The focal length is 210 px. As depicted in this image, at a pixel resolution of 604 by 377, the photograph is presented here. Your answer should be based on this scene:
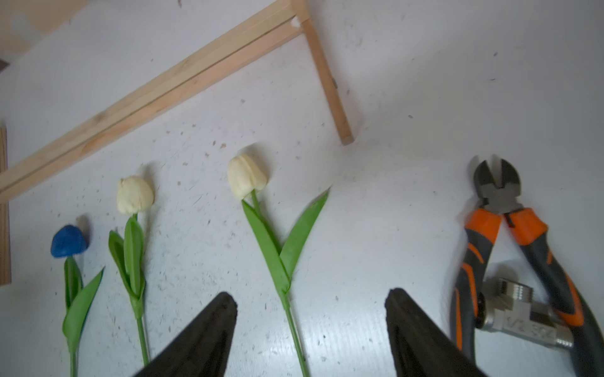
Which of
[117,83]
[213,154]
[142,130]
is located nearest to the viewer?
[213,154]

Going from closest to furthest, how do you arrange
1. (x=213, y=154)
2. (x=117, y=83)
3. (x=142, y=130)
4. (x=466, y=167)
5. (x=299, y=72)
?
1. (x=466, y=167)
2. (x=299, y=72)
3. (x=213, y=154)
4. (x=142, y=130)
5. (x=117, y=83)

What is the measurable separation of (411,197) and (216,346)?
0.180 m

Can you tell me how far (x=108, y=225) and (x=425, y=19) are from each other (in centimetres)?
45.9

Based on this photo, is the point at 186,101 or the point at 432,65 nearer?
the point at 432,65

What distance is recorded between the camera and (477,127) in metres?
0.186

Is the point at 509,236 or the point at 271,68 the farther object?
the point at 271,68

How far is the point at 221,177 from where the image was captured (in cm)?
25.3

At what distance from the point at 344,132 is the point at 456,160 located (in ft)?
0.332

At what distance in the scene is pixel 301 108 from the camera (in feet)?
0.761

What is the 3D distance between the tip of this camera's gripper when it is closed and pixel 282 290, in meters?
0.125

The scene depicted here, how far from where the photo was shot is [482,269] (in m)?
0.158

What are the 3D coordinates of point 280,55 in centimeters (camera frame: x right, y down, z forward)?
(-3.1, -13.9, 24.3)

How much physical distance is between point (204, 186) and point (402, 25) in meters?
0.273

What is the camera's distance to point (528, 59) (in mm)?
180

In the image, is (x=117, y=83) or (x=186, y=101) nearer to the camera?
(x=186, y=101)

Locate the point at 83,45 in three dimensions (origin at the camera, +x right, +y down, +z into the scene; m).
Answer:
(-0.384, -0.223, 0.362)

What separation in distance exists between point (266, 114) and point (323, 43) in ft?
0.310

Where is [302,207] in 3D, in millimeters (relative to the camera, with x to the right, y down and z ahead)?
(-4, 23, 222)

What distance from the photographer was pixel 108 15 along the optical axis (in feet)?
1.154

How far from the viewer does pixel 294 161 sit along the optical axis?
229 millimetres

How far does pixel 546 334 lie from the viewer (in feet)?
0.466

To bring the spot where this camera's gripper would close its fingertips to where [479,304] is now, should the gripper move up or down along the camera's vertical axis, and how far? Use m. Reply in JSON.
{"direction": "down", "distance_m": 0.033}

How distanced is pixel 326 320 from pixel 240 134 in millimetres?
209

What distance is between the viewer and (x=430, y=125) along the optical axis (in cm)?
19.6

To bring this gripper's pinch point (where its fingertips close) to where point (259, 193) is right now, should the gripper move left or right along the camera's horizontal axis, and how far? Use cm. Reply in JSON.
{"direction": "left", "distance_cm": 5.3}

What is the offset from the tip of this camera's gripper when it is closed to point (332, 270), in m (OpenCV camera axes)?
(0.025, 0.029, 0.112)
